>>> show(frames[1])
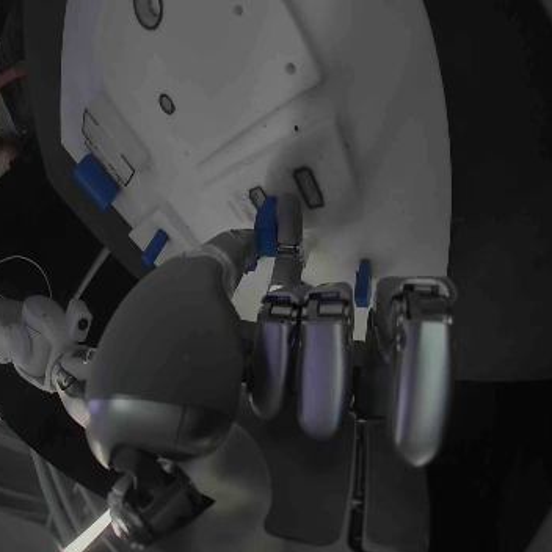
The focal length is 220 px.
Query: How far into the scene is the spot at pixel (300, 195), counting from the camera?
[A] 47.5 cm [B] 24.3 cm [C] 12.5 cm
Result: C
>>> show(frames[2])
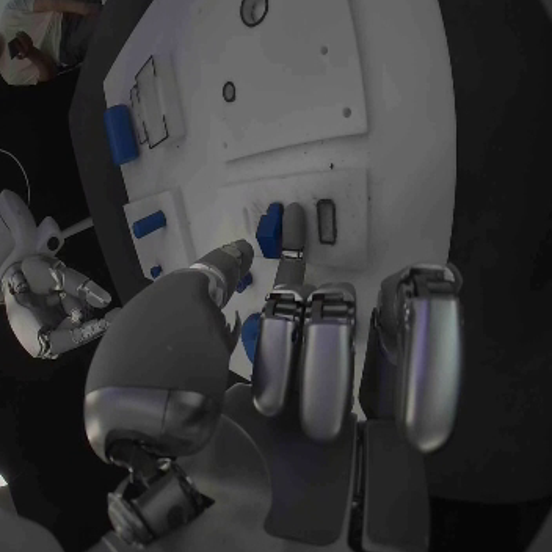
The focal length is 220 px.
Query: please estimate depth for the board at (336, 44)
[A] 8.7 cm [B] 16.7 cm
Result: A
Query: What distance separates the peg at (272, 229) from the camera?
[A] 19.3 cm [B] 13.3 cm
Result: B
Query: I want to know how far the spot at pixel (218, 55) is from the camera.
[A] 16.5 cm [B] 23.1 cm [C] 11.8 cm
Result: C
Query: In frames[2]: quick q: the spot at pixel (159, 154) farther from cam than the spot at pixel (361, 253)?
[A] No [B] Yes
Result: B
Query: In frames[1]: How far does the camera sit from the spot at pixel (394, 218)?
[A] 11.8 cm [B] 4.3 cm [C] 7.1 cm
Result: A
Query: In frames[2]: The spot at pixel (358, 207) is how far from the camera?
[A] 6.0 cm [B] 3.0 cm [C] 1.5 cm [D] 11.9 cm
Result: D
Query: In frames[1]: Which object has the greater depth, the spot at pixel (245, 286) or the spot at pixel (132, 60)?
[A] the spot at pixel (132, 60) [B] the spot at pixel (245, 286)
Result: B
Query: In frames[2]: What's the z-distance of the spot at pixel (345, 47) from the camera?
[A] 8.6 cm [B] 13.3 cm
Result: A
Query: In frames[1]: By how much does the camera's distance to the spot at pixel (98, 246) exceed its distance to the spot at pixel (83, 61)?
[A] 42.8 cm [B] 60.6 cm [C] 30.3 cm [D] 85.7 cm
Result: D
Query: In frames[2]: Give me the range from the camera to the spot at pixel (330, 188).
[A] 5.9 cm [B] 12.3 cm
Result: B
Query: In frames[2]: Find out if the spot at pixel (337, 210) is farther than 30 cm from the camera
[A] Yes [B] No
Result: B
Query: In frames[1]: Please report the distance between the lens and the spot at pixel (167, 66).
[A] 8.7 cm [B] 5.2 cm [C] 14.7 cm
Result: A
